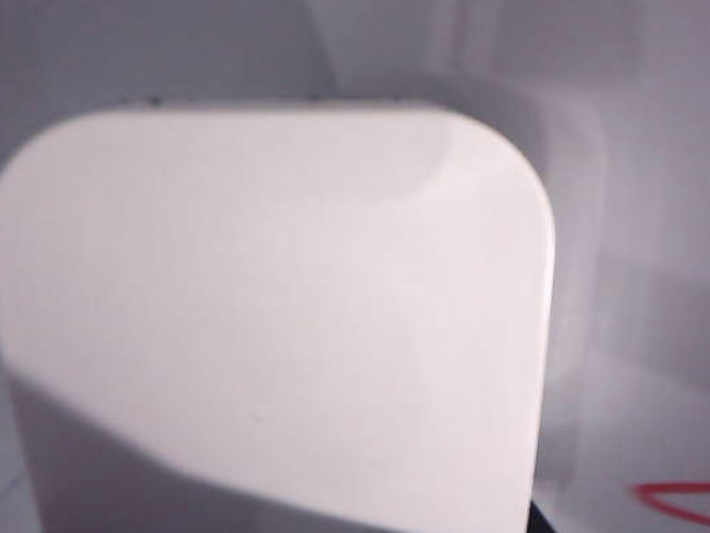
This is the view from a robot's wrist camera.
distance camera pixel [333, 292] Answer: Approximately 67 mm
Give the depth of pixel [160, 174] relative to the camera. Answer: Approximately 64 mm
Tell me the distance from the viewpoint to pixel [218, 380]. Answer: Approximately 70 mm
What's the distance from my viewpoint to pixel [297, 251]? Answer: Approximately 66 mm
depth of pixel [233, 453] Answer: Approximately 73 mm
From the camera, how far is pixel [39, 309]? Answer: Approximately 68 mm
